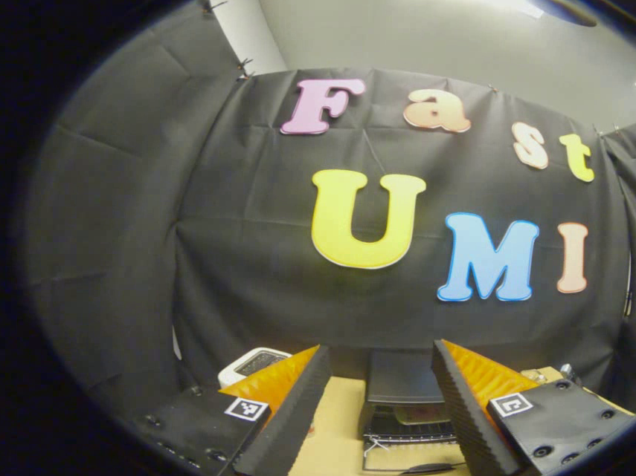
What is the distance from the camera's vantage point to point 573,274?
1.558 feet

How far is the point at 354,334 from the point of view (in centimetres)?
67.5

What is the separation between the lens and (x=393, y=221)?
68.7cm

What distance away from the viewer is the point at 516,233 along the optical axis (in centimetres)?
57.9

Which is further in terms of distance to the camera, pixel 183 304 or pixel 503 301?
pixel 183 304

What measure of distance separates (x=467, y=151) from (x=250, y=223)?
2.626ft

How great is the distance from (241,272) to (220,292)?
5.08 inches

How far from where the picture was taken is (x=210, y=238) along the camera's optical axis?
783 mm

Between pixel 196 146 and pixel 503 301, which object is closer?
pixel 503 301

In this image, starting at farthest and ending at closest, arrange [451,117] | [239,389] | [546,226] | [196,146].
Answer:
[196,146], [451,117], [546,226], [239,389]

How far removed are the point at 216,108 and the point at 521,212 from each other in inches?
52.42

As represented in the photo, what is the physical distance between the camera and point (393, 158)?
72.9cm

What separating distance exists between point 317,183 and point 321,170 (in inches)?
2.25

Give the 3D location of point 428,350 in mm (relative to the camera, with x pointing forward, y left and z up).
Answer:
(613, -328, -409)

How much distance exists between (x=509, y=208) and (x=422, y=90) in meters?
0.643

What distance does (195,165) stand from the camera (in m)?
0.837

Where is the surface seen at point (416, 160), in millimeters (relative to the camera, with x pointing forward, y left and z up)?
(708, -316, 299)

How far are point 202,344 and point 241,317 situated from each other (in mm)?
251

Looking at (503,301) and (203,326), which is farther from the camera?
(203,326)

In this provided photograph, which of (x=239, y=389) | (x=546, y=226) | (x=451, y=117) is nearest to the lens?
(x=239, y=389)

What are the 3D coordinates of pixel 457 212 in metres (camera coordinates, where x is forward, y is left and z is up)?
(0.650, -0.431, 0.094)

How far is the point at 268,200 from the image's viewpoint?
788mm

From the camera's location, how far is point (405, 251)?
662 mm
